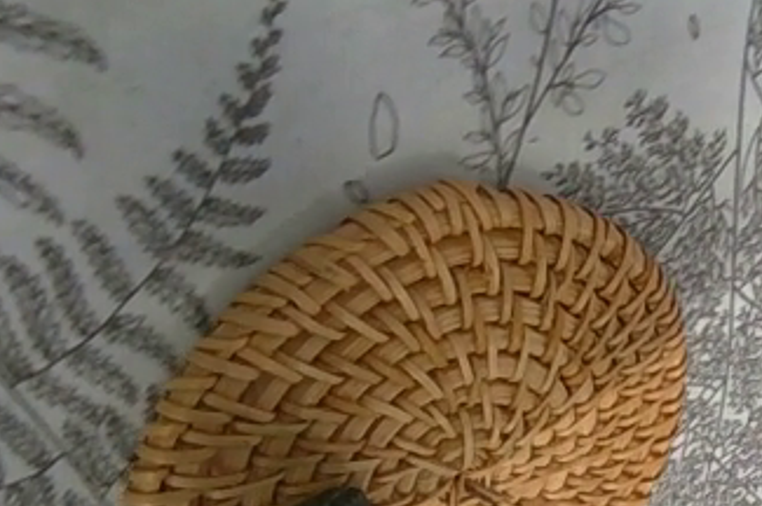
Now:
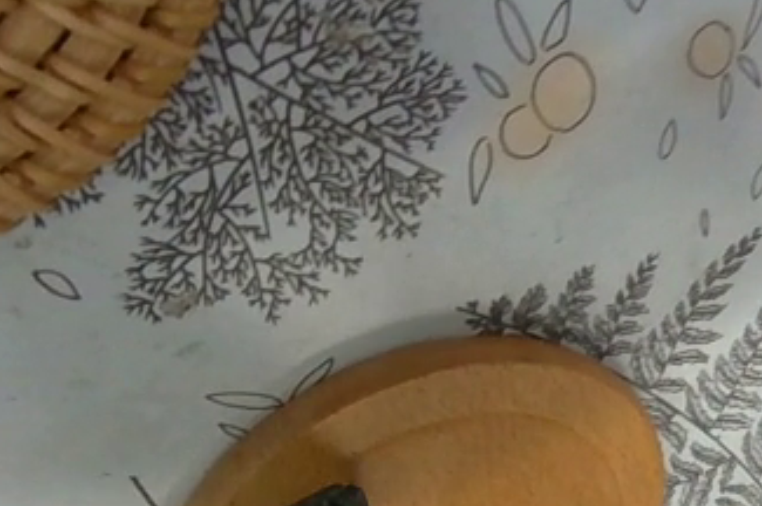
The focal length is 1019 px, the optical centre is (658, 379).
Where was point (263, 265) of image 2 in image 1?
out of view
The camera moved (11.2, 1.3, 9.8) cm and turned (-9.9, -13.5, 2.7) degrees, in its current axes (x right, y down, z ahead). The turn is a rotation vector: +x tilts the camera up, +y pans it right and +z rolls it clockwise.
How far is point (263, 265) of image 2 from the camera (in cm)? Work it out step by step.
Same point in image 1: out of view, so can't triangulate
Depth ≈ 13.0 cm
